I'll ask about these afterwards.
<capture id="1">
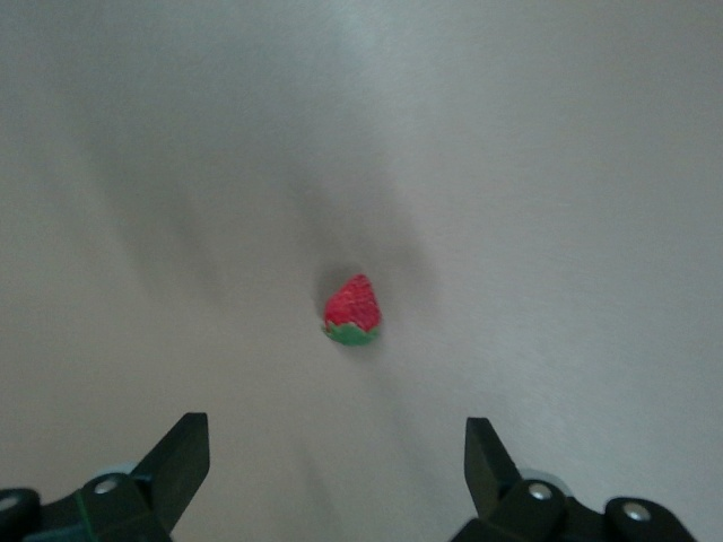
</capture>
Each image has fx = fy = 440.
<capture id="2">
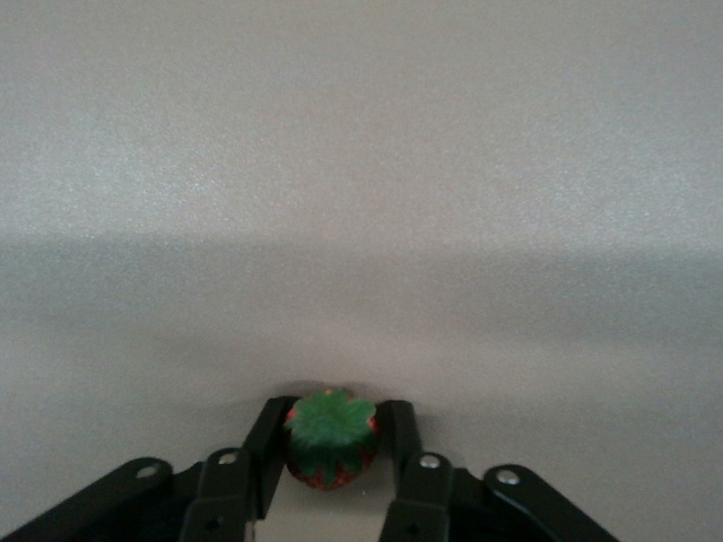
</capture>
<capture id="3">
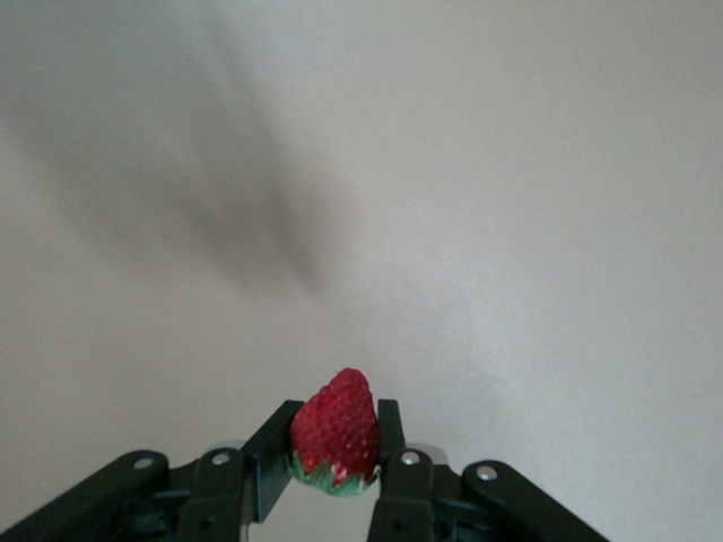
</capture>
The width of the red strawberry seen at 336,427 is 2.7 cm.
